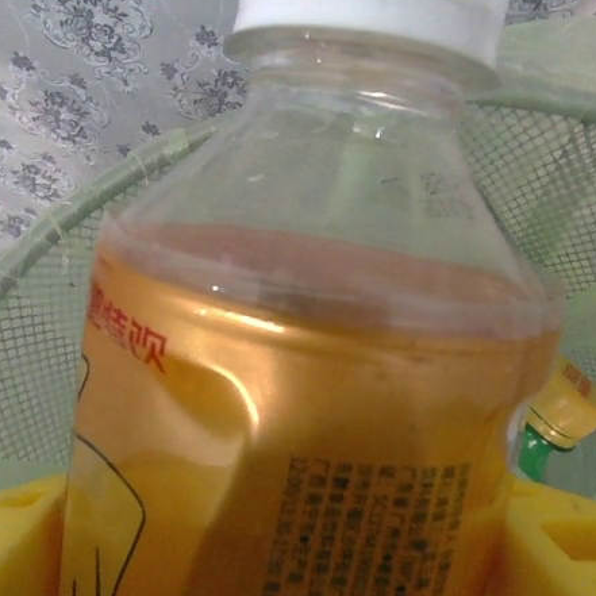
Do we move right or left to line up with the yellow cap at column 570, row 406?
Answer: Right.
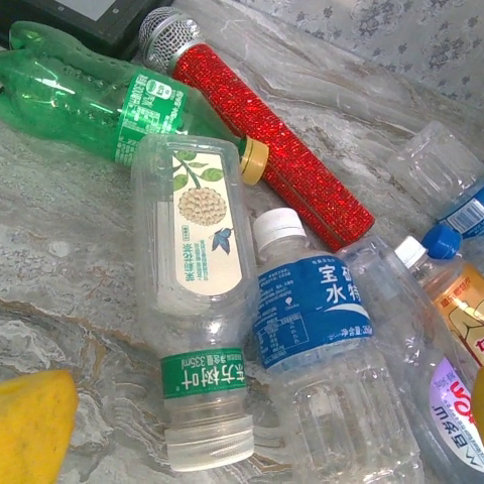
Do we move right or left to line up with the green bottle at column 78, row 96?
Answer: Left.
